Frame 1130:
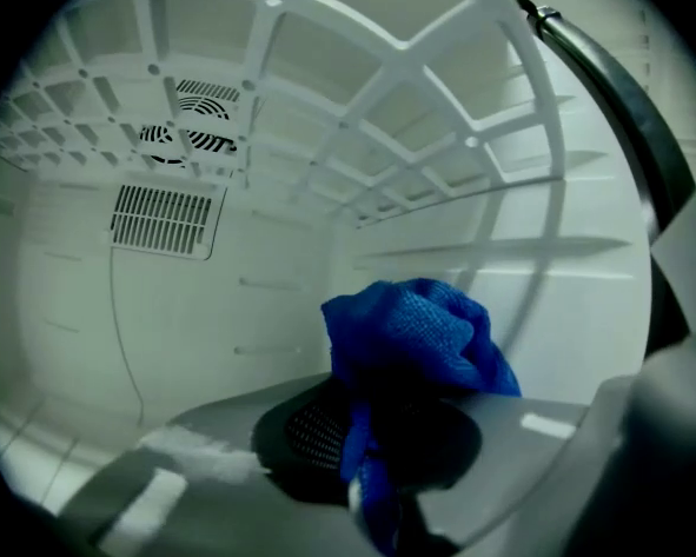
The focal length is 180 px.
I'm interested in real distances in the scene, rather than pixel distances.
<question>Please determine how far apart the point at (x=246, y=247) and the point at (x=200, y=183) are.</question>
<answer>Approximately 68 millimeters.</answer>
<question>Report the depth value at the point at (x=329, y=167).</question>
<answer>The point at (x=329, y=167) sits about 81 millimeters away.</answer>
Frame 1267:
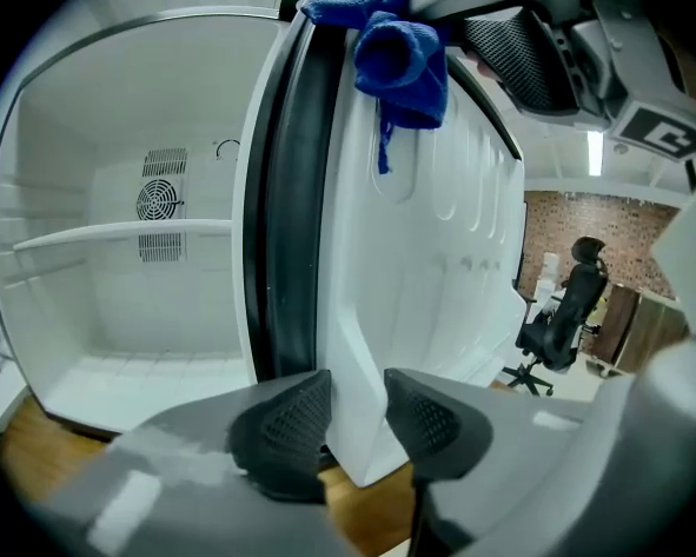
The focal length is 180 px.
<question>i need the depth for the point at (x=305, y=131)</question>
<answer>The depth is 78 millimeters.</answer>
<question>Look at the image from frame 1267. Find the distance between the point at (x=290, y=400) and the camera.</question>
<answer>It's roughly 69 millimeters from the lens.</answer>
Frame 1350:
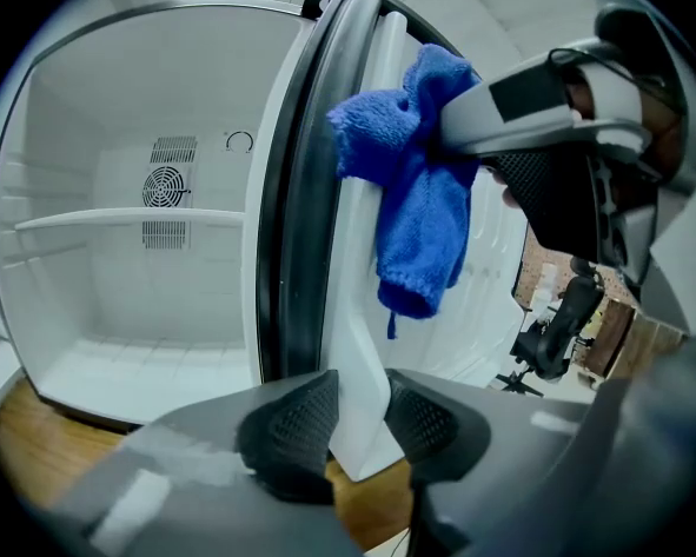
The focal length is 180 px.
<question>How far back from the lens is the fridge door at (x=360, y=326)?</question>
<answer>101 millimeters, roughly.</answer>
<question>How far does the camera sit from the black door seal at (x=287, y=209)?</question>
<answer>Somewhere near 89 millimeters.</answer>
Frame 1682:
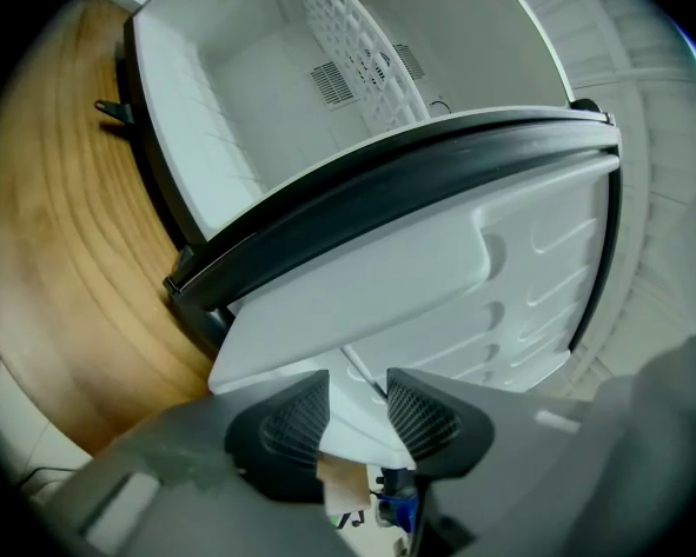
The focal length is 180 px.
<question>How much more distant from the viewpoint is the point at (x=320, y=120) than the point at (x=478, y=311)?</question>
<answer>The point at (x=320, y=120) is 130 millimeters farther back.</answer>
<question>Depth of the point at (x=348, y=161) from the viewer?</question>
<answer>Roughly 77 millimeters from the viewpoint.</answer>
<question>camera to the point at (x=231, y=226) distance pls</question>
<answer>The point at (x=231, y=226) sits about 90 millimeters away.</answer>
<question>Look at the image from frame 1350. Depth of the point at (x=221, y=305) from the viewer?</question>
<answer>About 298 millimeters from the camera.</answer>
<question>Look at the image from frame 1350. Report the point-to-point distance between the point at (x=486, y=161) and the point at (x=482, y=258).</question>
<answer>About 141 millimeters.</answer>
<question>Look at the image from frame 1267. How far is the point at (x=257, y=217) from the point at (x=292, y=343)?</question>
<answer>I'd say 75 millimeters.</answer>
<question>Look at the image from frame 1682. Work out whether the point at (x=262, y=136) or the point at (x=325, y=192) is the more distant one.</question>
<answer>The point at (x=262, y=136) is the farther one.</answer>
